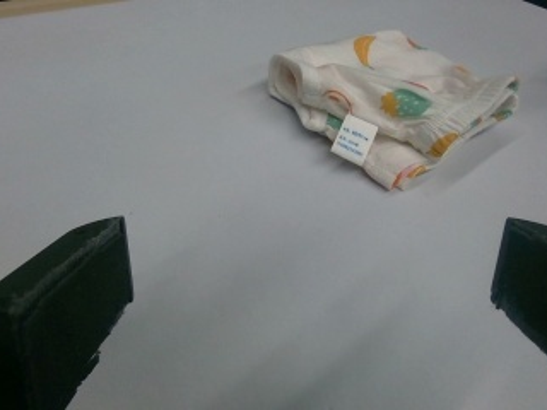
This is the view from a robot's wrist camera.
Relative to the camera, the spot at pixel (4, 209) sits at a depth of 179 mm.
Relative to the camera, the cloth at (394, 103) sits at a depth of 222 mm.
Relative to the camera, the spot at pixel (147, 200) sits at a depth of 191 mm.
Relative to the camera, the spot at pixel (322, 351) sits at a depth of 147 mm.
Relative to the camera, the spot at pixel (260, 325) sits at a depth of 152 mm.
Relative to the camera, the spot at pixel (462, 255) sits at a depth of 187 mm.
